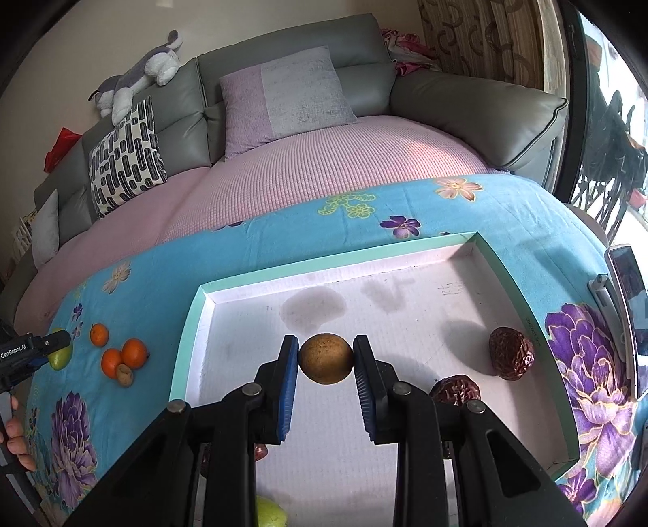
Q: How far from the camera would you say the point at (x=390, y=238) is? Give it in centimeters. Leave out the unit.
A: 27.3
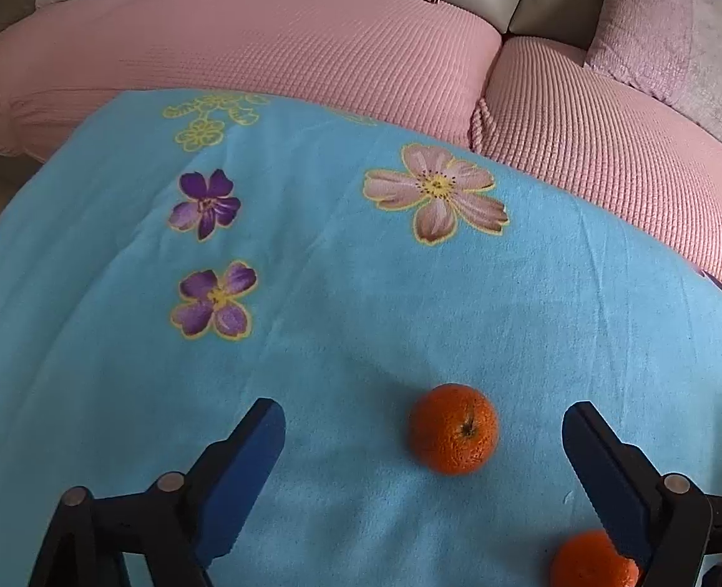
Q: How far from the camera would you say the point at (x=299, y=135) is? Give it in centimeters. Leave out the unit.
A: 23.5
